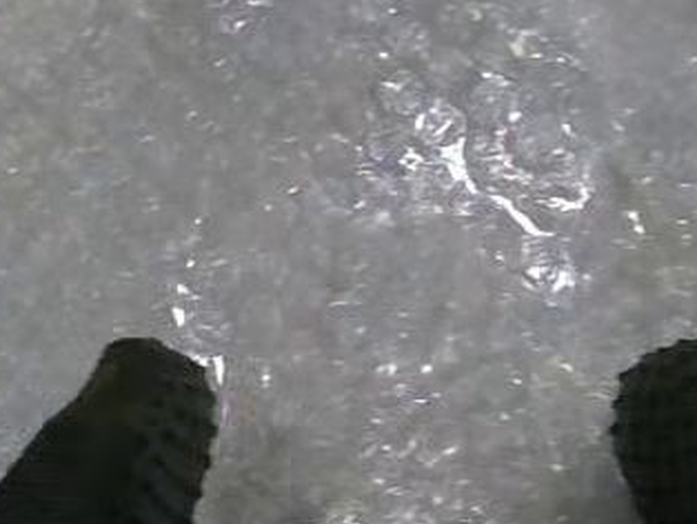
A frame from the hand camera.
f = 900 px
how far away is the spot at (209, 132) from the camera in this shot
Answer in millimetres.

Close to 143 mm.

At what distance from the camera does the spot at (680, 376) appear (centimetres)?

It's roughly 8.8 cm from the lens.

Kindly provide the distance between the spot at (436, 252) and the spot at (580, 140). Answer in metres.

Roughly 0.025 m.

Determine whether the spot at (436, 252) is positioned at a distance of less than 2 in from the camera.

nope

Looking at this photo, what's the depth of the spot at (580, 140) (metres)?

It's roughly 0.123 m from the lens.

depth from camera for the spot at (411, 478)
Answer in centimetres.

Close to 10.6 cm.

